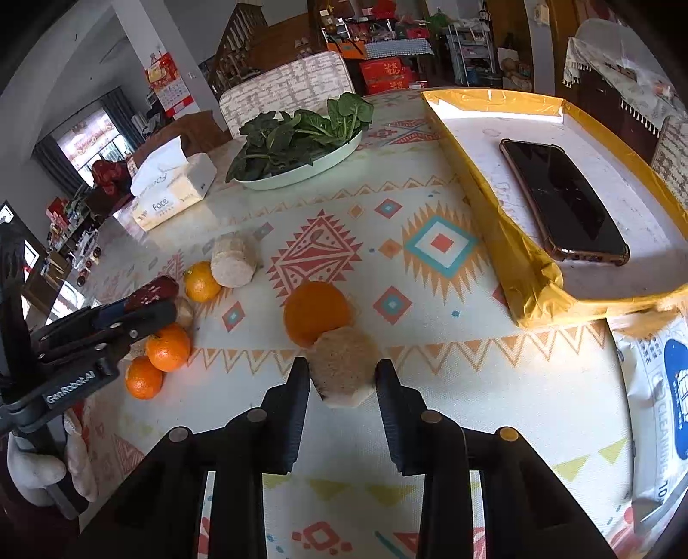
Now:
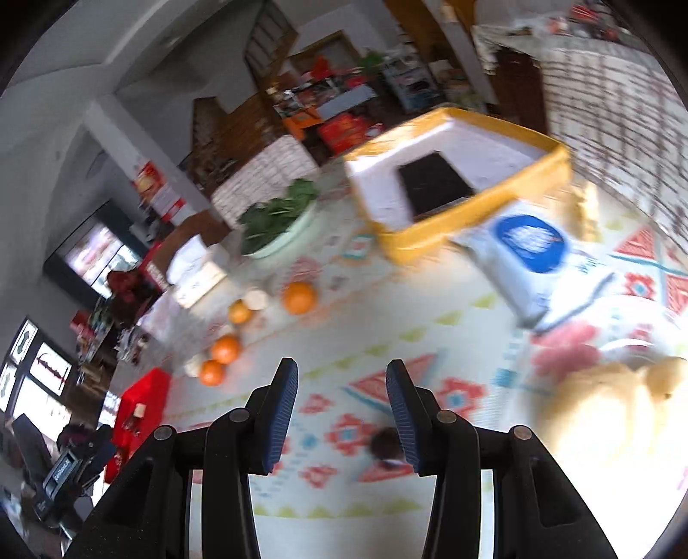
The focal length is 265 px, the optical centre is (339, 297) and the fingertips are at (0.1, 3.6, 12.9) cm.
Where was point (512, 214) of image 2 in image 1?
[676, 336]
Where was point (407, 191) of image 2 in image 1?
[525, 187]
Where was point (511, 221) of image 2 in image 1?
[675, 349]
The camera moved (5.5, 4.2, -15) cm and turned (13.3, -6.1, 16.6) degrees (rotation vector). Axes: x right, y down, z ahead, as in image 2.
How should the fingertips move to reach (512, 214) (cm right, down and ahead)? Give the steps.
Same point in image 1: (676, 336)
Lens distortion: too large to triangulate
Depth ≈ 17.4 cm
Right of the camera ≈ 14.0 cm
Down from the camera ≈ -6.7 cm
Offset = (right, down, depth) − fingertips = (14.0, -6.7, 17.4) − (0.1, 3.6, 12.9) = (13.9, -10.3, 4.5) cm
If I closed now, would that point be between the fingertips? no
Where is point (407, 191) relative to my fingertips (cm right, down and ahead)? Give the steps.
Same point in image 1: (525, 187)
Lens distortion: too large to triangulate
Depth ≈ 31.0 cm
Right of the camera ≈ 8.6 cm
Down from the camera ≈ -13.4 cm
Offset = (right, down, depth) − fingertips = (8.6, -13.4, 31.0) − (0.1, 3.6, 12.9) = (8.5, -17.0, 18.1) cm
If I closed now, would that point be between the fingertips? no
